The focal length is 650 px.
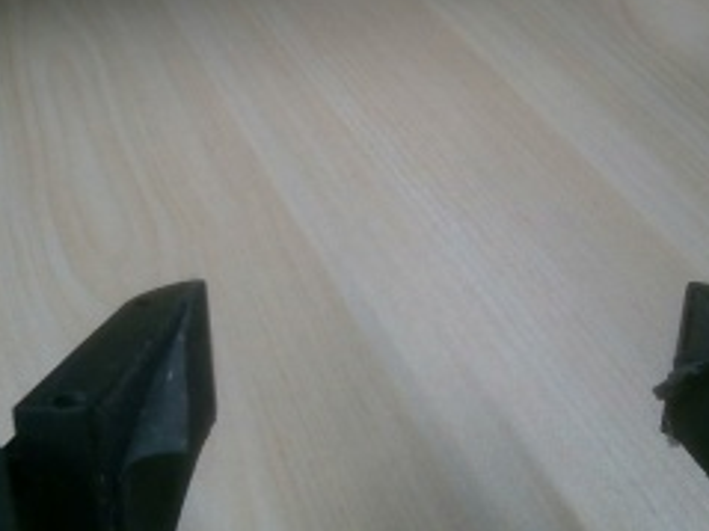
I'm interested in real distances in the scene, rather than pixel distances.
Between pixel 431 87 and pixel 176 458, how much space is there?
0.155 metres

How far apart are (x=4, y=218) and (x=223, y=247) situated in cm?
6.8

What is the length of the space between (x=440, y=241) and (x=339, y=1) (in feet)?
0.371

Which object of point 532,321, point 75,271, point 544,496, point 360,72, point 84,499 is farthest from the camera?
point 360,72

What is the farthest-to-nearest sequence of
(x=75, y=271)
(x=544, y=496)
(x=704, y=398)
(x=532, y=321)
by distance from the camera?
(x=75, y=271) > (x=532, y=321) > (x=544, y=496) > (x=704, y=398)

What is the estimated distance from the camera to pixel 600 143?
0.184 meters

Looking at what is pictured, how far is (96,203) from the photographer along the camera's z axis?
190 millimetres

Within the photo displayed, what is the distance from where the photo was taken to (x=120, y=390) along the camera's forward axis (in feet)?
0.223

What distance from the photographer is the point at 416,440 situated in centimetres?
14.1

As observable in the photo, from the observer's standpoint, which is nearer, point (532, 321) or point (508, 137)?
point (532, 321)

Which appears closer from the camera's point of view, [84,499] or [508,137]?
[84,499]

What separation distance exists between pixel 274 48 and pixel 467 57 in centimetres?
6.6

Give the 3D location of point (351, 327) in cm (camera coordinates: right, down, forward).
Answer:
(-0.1, 1.5, 15.8)

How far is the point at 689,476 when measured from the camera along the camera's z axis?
130 mm

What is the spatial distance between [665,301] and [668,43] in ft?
0.326

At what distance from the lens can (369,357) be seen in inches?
6.04

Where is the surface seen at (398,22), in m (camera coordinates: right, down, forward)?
(0.016, -0.085, 0.224)

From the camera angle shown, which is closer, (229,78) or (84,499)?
(84,499)

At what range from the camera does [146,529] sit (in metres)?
0.072

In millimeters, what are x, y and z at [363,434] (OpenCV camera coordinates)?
(2, 38, 143)

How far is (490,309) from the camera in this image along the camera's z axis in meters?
0.157

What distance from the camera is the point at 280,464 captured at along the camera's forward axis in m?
0.141
